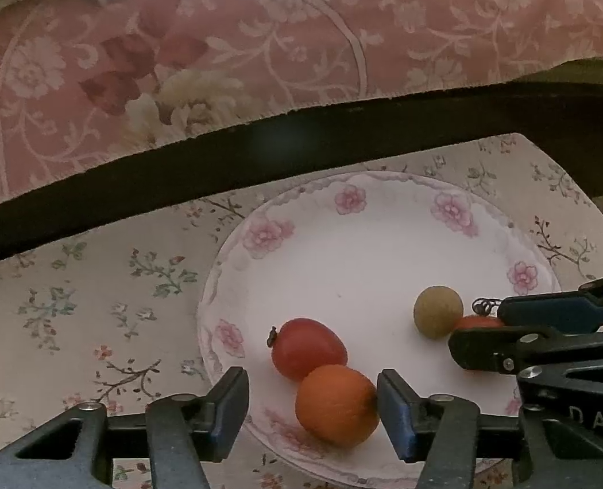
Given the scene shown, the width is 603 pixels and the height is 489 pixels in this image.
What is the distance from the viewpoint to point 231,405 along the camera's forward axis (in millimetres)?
121

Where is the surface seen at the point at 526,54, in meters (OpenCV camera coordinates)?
(0.175, -0.154, 0.281)

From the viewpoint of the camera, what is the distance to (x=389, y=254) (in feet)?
0.818

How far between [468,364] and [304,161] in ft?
0.615

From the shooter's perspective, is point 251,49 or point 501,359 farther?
point 251,49

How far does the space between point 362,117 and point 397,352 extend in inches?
6.51

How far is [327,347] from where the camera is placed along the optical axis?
0.188 meters

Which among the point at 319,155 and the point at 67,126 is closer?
the point at 67,126

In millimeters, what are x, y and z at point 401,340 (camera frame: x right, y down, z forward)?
(52, 50, 215)

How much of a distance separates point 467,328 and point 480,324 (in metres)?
0.014

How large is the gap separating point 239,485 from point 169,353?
0.083 metres

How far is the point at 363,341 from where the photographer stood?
216 millimetres

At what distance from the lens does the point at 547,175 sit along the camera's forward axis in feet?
0.997

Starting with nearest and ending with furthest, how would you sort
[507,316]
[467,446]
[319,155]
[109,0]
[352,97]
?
[467,446]
[507,316]
[109,0]
[352,97]
[319,155]

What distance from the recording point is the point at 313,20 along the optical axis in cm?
24.6

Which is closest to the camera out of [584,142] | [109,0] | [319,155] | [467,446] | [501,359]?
[467,446]

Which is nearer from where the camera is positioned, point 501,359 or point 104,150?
point 501,359

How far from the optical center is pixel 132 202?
0.284 metres

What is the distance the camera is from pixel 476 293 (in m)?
0.226

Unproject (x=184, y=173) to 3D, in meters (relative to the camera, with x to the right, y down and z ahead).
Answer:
(-0.080, -0.049, 0.283)

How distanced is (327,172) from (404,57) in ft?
0.329

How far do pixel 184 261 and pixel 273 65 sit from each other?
0.447 ft

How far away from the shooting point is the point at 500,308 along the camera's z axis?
0.619 ft
